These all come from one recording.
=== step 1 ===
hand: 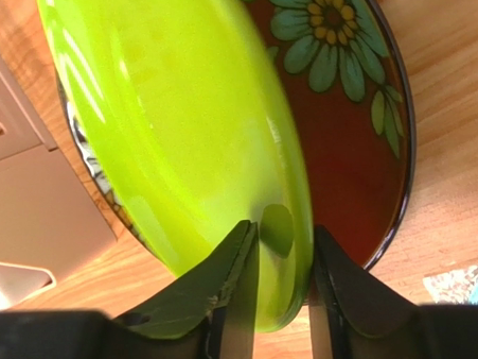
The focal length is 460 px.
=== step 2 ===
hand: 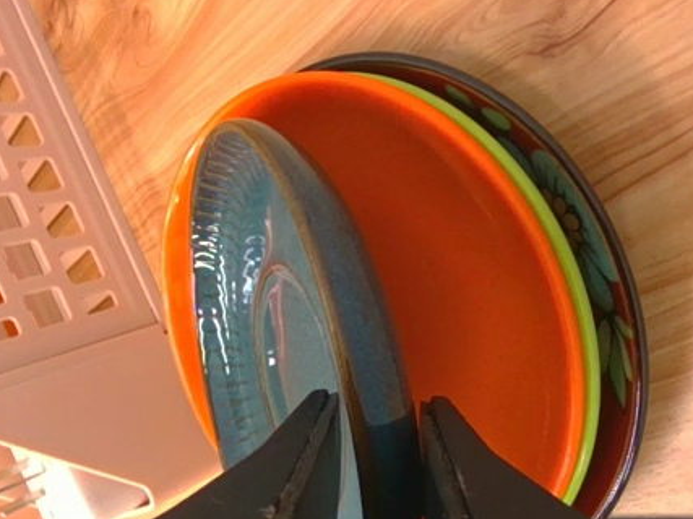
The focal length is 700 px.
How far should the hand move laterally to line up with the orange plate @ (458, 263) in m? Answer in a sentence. The horizontal offset in the image from the tool tip to the orange plate @ (458, 263) is 0.020 m to the right.
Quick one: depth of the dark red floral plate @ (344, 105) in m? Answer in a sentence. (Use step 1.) The distance between the camera and the dark red floral plate @ (344, 105) comes out to 0.142 m.
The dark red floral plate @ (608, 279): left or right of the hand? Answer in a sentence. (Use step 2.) To grasp the dark red floral plate @ (608, 279), the jaws have to slide right.
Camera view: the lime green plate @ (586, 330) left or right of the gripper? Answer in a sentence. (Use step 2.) To reach the lime green plate @ (586, 330), the hand has to go right.
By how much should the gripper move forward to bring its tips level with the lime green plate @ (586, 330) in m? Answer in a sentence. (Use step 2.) Moving straight along its axis, the tool tip reaches the level of the lime green plate @ (586, 330) after 0.012 m.
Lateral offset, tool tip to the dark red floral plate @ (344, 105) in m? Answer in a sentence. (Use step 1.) In the left-right direction, the dark red floral plate @ (344, 105) is displaced from the claw by 0.020 m to the right.
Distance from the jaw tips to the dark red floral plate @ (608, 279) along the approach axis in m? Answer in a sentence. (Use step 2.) The along-axis distance from the fingertips to the dark red floral plate @ (608, 279) works out to 0.023 m.
